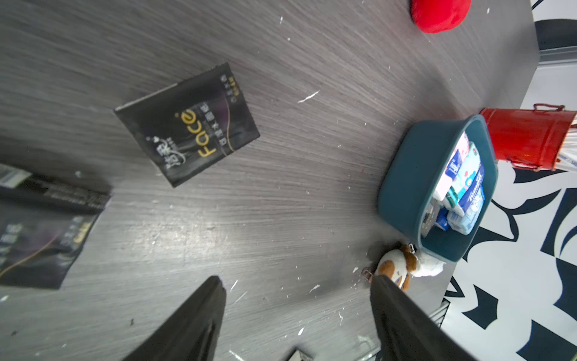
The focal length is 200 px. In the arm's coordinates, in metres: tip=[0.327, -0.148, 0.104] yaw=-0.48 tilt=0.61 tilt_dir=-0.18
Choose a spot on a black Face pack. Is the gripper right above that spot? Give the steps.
Black Face pack: at (187, 124)
Where the gripper would land: (233, 212)
Error right in the image ≈ -0.028 m
Error up in the image ≈ 0.068 m
Image right, in the arm's axes = (cos(yaw), sin(yaw)) = (cos(-0.48), sin(-0.48)) = (0.887, -0.462)
Image up, in the arm's axes = (-sin(yaw), cos(yaw)) = (0.462, 0.887)
Move = error right × image right + error up × image up = -0.028 × (0.887, -0.462) + 0.068 × (0.462, 0.887) = (0.007, 0.073) m
New position = tip + move = (0.327, -0.148) + (0.007, 0.073) = (0.334, -0.075) m
Length of the move = √(0.007² + 0.073²) = 0.073 m
Lined up (within 0.02 m)? 0.073 ≥ 0.02, so no
